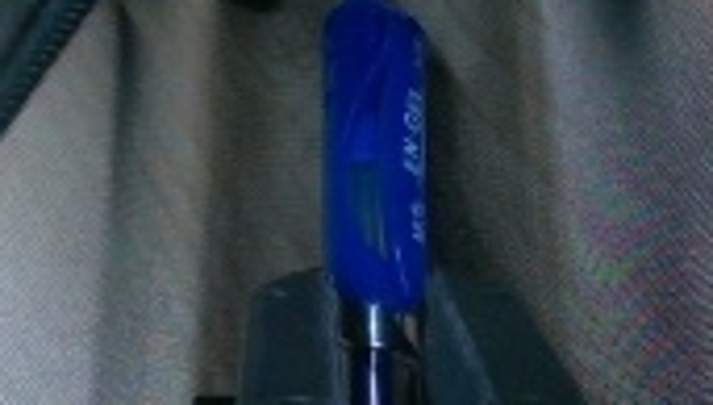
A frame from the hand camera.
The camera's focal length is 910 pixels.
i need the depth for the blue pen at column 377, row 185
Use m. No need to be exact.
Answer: 0.11
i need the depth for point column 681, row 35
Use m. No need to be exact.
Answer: 0.16
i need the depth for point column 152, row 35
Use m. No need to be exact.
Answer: 0.16
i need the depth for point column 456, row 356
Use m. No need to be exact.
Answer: 0.09
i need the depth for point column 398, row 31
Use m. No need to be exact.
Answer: 0.13
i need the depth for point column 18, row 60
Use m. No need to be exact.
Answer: 0.07
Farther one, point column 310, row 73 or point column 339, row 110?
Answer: point column 310, row 73
